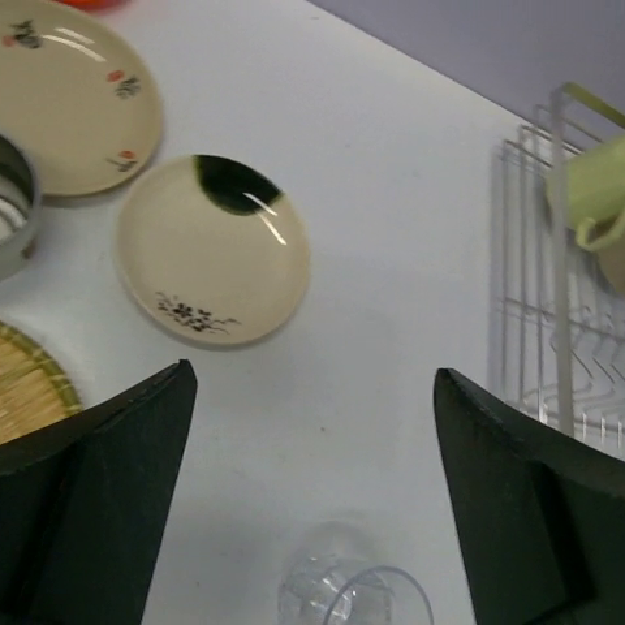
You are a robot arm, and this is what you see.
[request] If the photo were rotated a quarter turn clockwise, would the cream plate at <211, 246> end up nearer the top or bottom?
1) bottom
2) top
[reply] 2) top
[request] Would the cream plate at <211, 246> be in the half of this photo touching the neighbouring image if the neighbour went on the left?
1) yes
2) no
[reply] 1) yes
